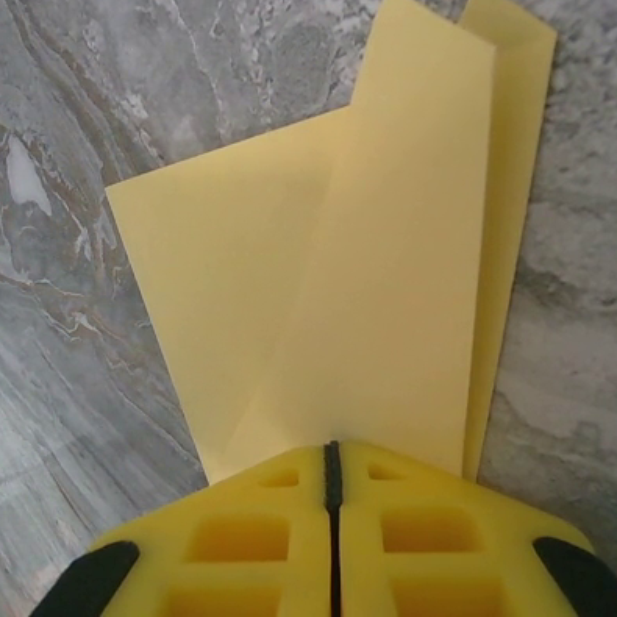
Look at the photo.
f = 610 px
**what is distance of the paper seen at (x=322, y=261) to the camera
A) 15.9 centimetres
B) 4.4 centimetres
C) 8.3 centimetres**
C) 8.3 centimetres

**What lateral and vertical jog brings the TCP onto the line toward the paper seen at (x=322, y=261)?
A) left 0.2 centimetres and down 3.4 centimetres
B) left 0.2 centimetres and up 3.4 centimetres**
B) left 0.2 centimetres and up 3.4 centimetres

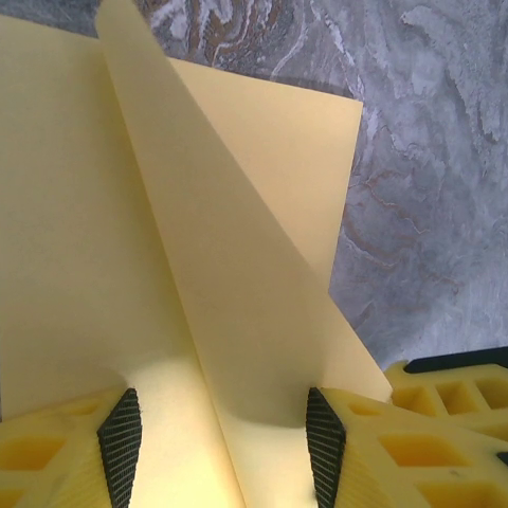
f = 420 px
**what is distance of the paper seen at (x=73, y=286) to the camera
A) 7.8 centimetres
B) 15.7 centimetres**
A) 7.8 centimetres

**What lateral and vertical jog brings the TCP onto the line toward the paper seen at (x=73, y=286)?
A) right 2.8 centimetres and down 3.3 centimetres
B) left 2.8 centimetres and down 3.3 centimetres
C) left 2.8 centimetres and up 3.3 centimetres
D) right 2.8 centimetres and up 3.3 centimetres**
C) left 2.8 centimetres and up 3.3 centimetres

